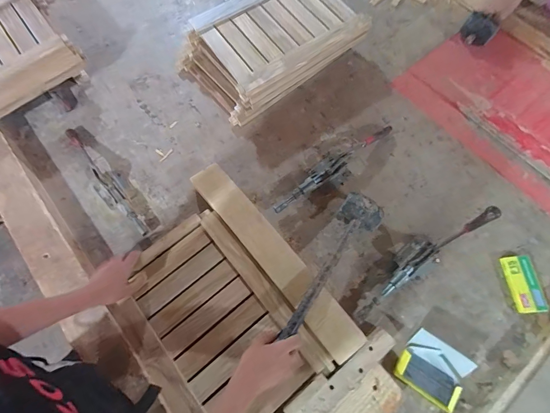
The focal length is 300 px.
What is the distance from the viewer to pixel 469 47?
0.927 metres

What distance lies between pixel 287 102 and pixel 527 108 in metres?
0.681

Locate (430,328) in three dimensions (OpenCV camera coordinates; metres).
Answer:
(0.337, 0.264, 0.647)

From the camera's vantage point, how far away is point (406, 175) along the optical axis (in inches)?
31.25

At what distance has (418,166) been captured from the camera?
801 millimetres

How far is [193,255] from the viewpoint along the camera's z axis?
0.703 meters

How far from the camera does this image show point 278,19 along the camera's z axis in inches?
34.65

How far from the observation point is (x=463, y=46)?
0.933 metres

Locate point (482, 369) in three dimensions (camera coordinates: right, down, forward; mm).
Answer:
(433, 340, 624)

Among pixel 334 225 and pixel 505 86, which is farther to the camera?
pixel 505 86

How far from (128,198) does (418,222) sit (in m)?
0.739

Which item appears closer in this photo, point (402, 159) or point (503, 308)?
point (503, 308)

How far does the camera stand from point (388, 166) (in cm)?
80.4

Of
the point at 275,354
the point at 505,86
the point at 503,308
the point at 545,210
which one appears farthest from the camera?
the point at 505,86

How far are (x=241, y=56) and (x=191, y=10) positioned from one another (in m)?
0.361

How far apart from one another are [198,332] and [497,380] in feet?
2.080

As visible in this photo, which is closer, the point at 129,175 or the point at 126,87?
the point at 129,175

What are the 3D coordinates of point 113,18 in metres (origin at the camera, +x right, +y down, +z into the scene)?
(-0.537, -0.626, 0.993)

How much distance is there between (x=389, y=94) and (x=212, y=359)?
2.752 feet

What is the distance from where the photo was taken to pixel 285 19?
87.8 cm

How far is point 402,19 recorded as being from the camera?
977 mm

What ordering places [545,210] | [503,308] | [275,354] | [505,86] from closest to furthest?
[275,354] → [503,308] → [545,210] → [505,86]

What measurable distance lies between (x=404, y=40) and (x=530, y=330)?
0.860 m
